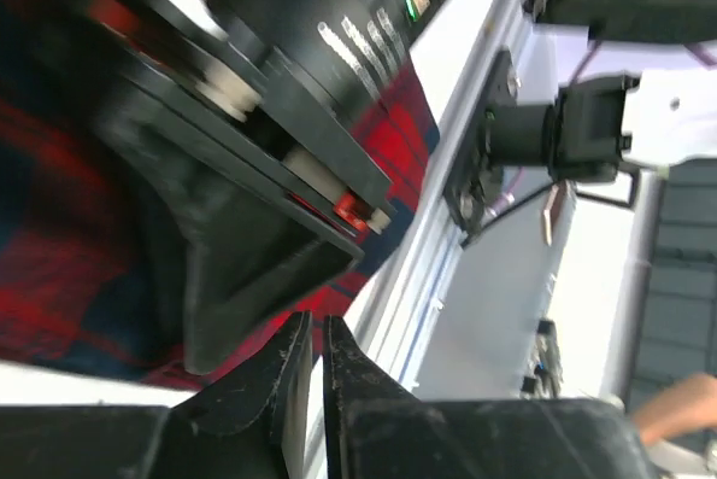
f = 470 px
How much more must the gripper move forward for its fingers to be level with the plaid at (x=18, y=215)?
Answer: about 19 mm
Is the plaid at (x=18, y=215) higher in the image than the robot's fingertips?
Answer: yes
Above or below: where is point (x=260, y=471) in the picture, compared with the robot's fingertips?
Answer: below
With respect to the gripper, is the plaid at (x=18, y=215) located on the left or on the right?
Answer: left
